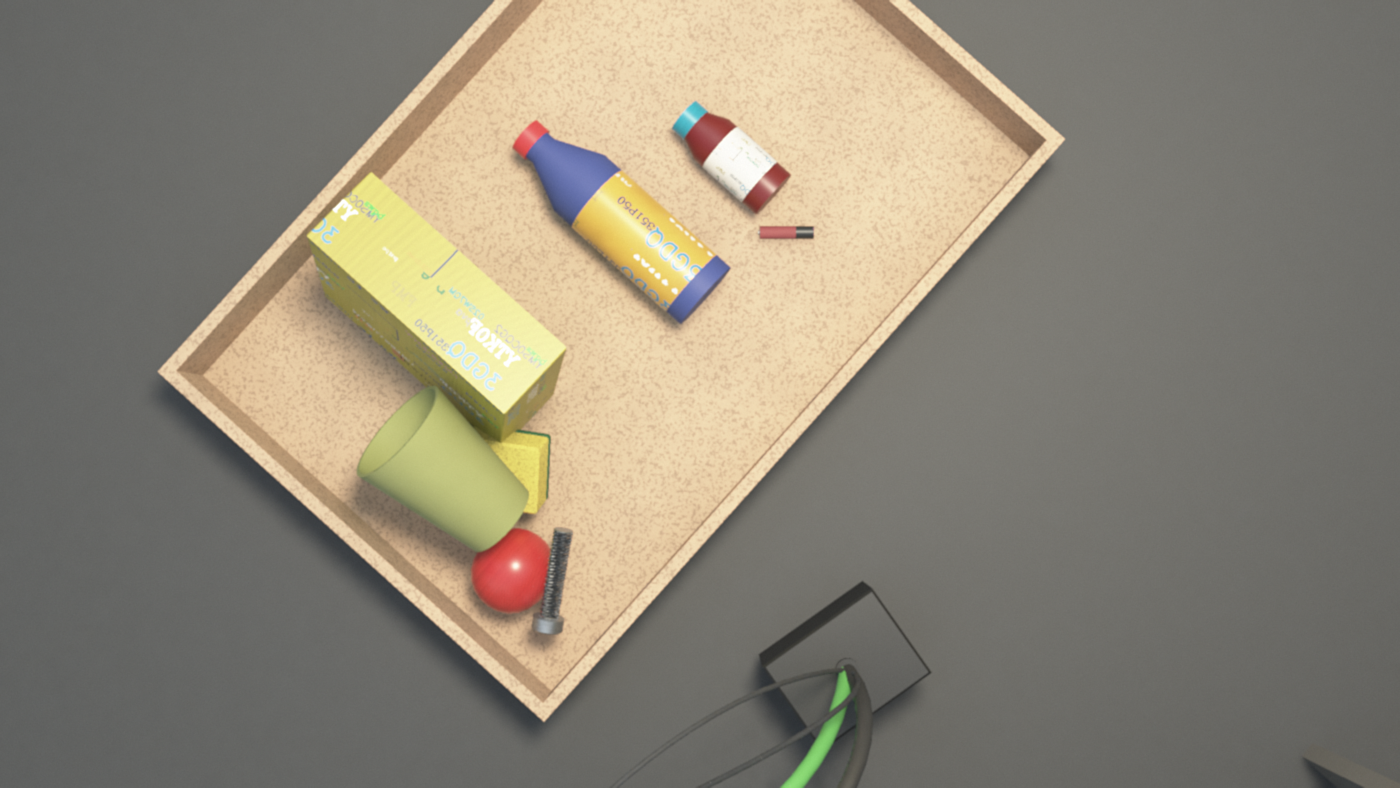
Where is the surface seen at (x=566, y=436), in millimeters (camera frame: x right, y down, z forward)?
(-108, 34, 1402)

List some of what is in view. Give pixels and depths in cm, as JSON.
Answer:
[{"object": "bolt", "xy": [554, 585], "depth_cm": 133.7}, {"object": "box", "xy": [435, 310], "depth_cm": 122.7}]

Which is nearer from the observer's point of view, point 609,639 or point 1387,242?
point 609,639

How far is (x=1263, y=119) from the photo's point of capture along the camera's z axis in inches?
55.66

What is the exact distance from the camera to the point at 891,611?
1399 millimetres

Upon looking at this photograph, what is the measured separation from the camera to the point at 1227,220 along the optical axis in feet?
4.628

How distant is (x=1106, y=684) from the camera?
54.98 inches

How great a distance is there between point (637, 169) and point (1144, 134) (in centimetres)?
41.4

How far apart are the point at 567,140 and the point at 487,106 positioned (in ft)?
0.233

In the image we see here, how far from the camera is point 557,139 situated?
4.631 feet

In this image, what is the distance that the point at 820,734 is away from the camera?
1.219 meters

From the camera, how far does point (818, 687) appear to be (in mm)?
1312

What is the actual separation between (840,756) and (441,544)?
0.364 m

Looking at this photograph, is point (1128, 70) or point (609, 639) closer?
point (609, 639)

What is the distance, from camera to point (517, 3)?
136.1 cm

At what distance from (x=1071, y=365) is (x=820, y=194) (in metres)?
0.246

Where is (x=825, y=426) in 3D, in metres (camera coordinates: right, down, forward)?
(0.102, 0.026, 1.405)
